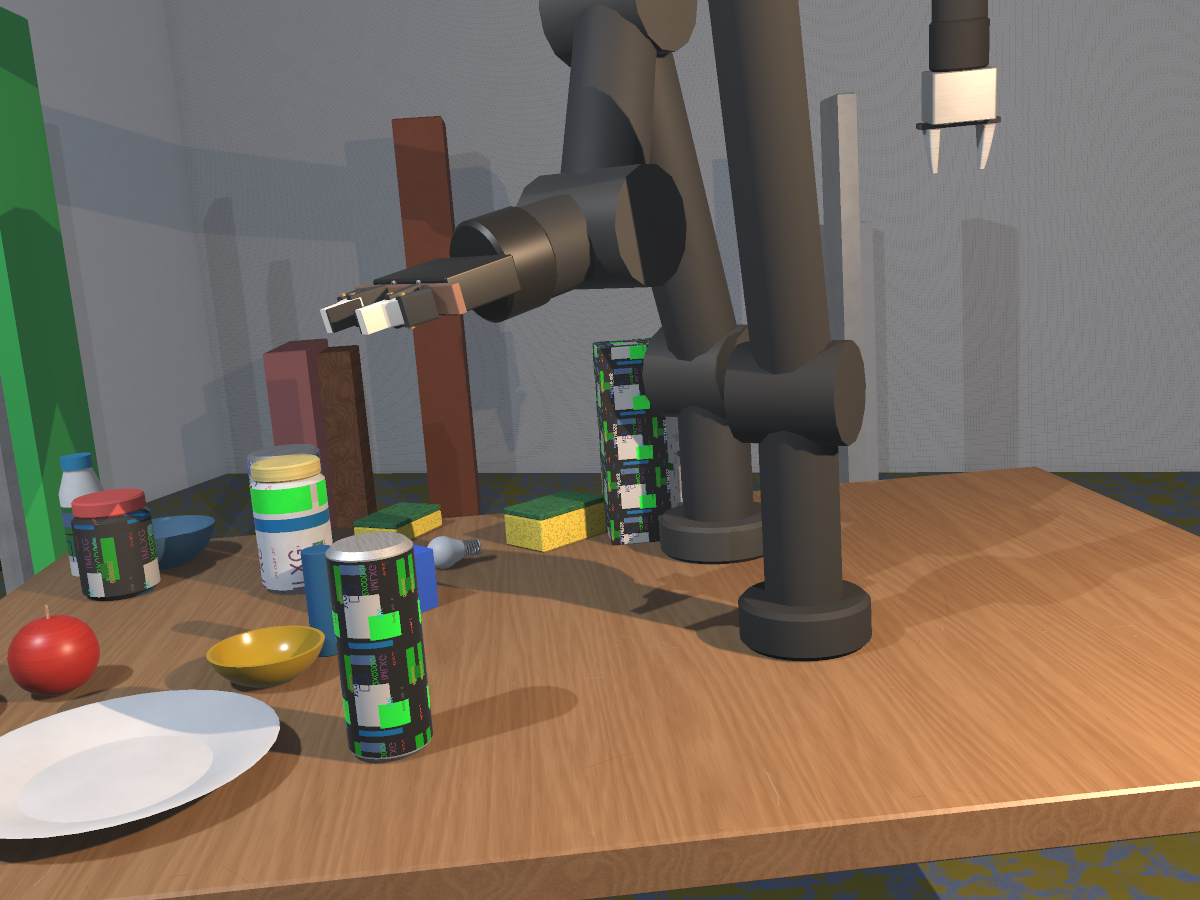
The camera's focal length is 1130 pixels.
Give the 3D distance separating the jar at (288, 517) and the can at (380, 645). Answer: about 39.2 cm
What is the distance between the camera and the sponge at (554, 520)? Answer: about 113.6 cm
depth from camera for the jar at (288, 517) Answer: about 103.5 cm
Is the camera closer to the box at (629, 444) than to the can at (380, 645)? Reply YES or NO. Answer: NO
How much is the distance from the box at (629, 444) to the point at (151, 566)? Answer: about 47.6 cm
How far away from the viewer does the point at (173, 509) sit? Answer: about 445.5 cm
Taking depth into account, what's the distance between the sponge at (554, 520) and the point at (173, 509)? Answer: about 370.1 cm
